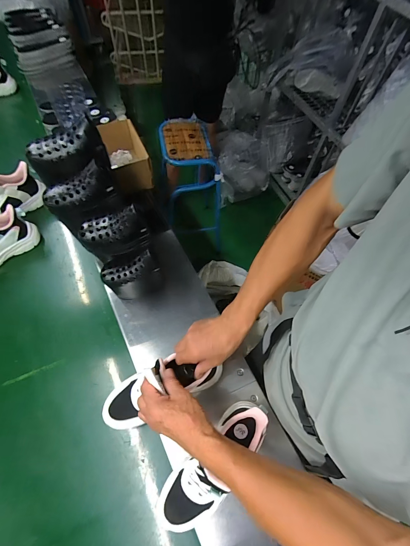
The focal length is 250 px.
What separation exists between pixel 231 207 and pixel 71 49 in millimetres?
1071

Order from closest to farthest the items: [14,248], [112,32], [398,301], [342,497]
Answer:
1. [398,301]
2. [342,497]
3. [14,248]
4. [112,32]

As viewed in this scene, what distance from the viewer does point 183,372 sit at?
0.443 m

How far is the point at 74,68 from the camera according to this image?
1248mm

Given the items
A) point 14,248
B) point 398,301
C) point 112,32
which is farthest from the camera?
point 112,32

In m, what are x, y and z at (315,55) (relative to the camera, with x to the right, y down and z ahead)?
(0.484, -0.933, 1.320)

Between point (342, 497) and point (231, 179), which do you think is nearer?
point (342, 497)

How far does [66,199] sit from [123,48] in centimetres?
193.0

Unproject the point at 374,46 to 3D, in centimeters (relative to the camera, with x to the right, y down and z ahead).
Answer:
(61.8, -80.9, 111.3)

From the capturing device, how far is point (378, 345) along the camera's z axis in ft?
0.689

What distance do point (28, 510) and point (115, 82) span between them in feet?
8.135

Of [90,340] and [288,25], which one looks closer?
[90,340]

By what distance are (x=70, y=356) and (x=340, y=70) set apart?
1.557 metres

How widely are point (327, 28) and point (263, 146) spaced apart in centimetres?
49.2

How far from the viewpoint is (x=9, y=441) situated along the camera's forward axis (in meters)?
0.454

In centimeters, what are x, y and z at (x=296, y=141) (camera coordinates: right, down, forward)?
(49.6, -69.6, 156.0)

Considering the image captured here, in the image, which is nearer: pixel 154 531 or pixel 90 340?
pixel 154 531

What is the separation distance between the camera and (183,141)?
1.191m

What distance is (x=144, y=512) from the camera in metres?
0.405

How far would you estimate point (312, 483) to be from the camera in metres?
0.247

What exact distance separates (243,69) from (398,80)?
0.909 meters

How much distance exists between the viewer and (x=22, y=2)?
1.378m

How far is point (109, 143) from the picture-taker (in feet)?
3.019
